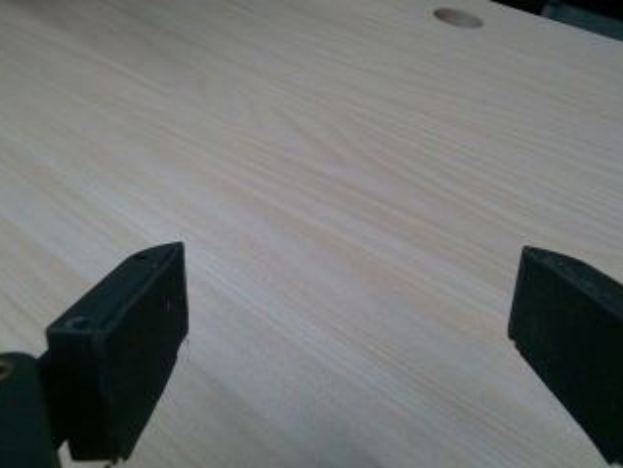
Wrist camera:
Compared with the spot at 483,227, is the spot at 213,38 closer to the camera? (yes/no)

No.

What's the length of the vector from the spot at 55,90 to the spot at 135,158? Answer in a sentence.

Taking depth into account, the spot at 55,90 and the spot at 135,158 are 3.4 inches apart.

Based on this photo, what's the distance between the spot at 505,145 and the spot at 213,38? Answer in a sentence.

In the real scene, the spot at 505,145 and the spot at 213,38 are separated by 8.9 inches, point to point.

